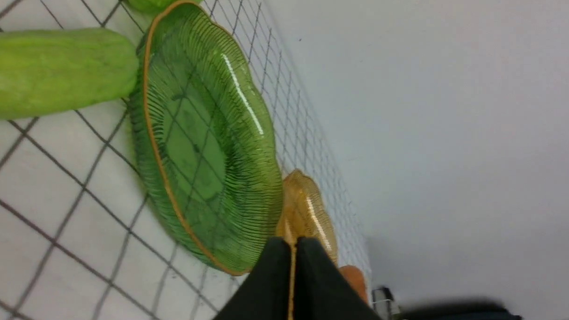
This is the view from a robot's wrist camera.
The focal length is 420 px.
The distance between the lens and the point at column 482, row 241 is 87 centimetres.
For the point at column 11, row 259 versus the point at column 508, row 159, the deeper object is the point at column 508, row 159.
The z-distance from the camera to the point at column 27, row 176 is 18 centimetres.
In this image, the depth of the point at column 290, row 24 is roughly 62 centimetres.
